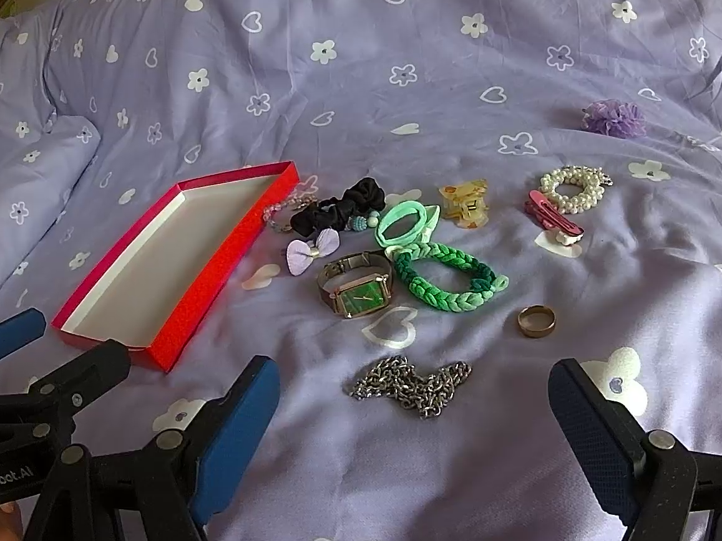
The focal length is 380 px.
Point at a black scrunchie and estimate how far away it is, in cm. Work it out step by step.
Pixel: (363, 198)
Edges: (296, 231), (382, 190)
Apparent size = √((382 − 296)² + (231 − 190)²) = 95 px
True size ≈ 8.3 cm
Distance from the camera = focal length × true size / apparent size = 380 × 8.3 / 95 = 33.2 cm
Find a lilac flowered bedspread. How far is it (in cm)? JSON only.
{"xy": [419, 52], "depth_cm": 54.4}
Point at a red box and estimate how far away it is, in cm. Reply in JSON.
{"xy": [148, 294], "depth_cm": 32.5}
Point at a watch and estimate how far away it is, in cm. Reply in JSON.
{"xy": [366, 294], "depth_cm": 25.0}
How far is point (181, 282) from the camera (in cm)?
33.1
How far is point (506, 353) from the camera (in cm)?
20.2
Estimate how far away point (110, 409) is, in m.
0.20
